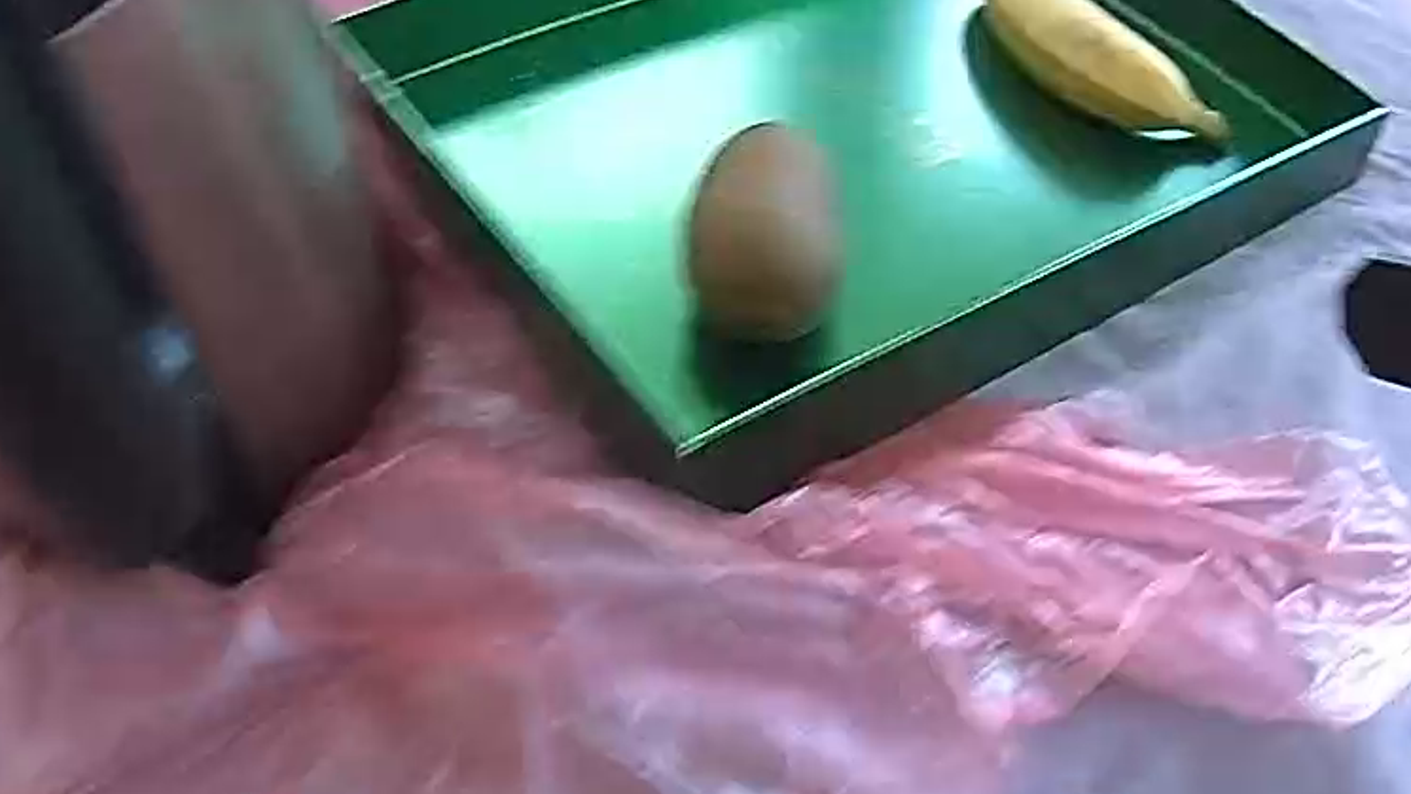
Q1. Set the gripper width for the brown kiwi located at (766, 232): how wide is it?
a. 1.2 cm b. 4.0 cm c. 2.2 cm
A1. b

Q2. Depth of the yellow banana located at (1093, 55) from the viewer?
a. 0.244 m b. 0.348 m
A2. b

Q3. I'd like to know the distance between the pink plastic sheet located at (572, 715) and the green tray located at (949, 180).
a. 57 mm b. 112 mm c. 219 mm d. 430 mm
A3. c

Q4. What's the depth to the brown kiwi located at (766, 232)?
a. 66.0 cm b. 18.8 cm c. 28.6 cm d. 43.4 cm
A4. c

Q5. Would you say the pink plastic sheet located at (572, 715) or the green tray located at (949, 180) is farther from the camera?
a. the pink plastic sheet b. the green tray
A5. b

